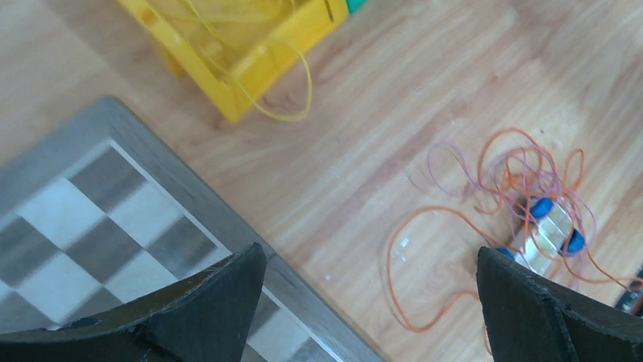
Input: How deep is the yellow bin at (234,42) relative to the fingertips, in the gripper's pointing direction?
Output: 18.4 cm or so.
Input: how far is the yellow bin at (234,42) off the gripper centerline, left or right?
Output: Probably 9.9 cm to the left.
